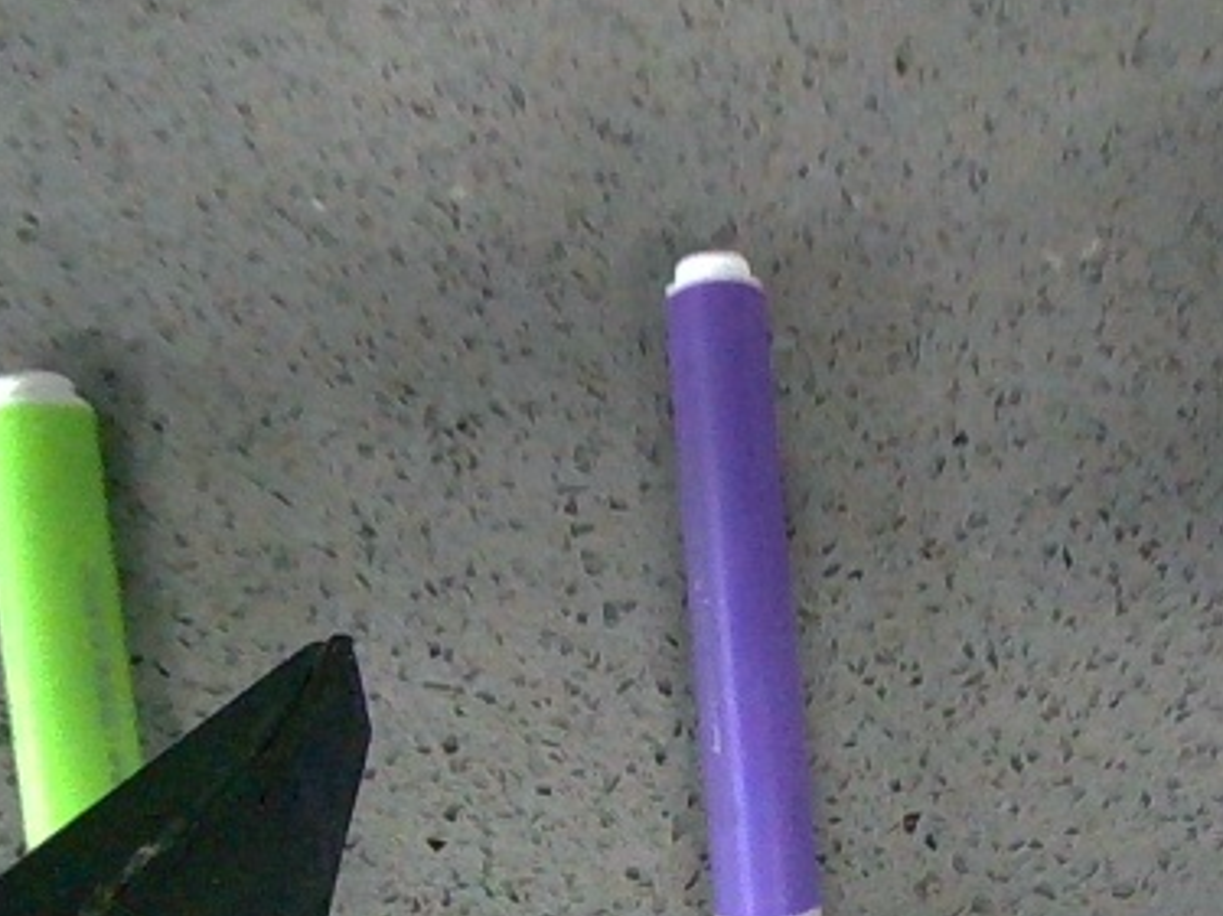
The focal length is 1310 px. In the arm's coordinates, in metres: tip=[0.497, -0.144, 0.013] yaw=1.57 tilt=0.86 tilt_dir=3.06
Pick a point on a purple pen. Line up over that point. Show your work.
Purple pen: pixel (741, 607)
Spot straight below the gripper: (750, 774)
Gap right in the picture ≈ -0.002 m
Gap up in the picture ≈ 0.023 m
Picture right, in the arm's axes = (cos(yaw), sin(yaw)) = (cos(1.57), sin(1.57)) = (0.001, 1.000)
Picture up, in the arm's axes = (-sin(yaw), cos(yaw)) = (-1.000, 0.001)
Move = gap right × picture right + gap up × picture up = -0.002 × (0.001, 1.000) + 0.023 × (-1.000, 0.001) = (-0.023, -0.002) m
Goal = tip + move = (0.497, -0.144) + (-0.023, -0.002) = (0.474, -0.146) m
Length of the move = √((-0.023)² + (-0.002)²) = 0.023 m
Lined up already (within 0.02 m)? 0.023 ≥ 0.02, so no
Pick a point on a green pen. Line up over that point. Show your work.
Green pen: pixel (30, 422)
Spot straight below the gripper: (750, 774)
Gap right in the picture ≈ -0.100 m
Gap up in the picture ≈ 0.043 m
Picture right, in the arm's axes = (cos(yaw), sin(yaw)) = (cos(1.57), sin(1.57)) = (0.001, 1.000)
Picture up, in the arm's axes = (-sin(yaw), cos(yaw)) = (-1.000, 0.001)
Move = gap right × picture right + gap up × picture up = -0.100 × (0.001, 1.000) + 0.043 × (-1.000, 0.001) = (-0.043, -0.100) m
Goal = tip + move = (0.497, -0.144) + (-0.043, -0.100) = (0.454, -0.244) m
Length of the move = √((-0.043)² + (-0.100)²) = 0.109 m
Lined up already (within 0.02 m)? 0.109 ≥ 0.02, so no
